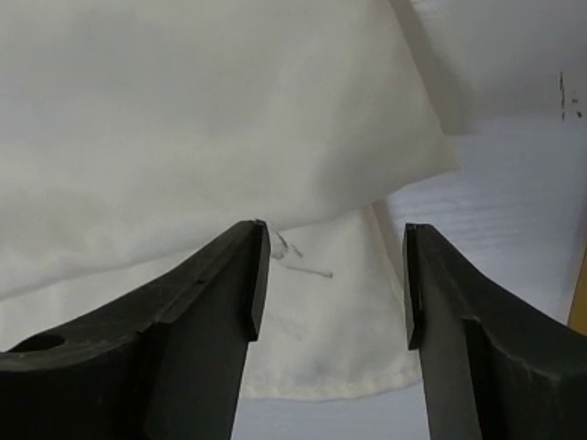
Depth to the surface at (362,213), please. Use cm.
19.7 cm.
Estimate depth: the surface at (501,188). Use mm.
175 mm.
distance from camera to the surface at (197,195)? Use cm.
21.6 cm.
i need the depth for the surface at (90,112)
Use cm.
21.7 cm.
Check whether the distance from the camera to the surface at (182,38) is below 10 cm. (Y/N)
N.
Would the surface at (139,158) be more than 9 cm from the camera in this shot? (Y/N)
Y.
